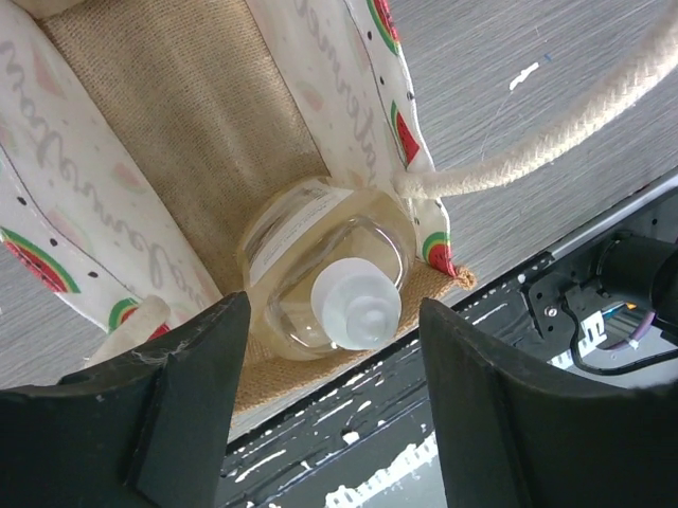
<question>Fingertips: closer than 0.23 m to the cream loop handle seen at <653, 58>?</question>
<answer>yep</answer>
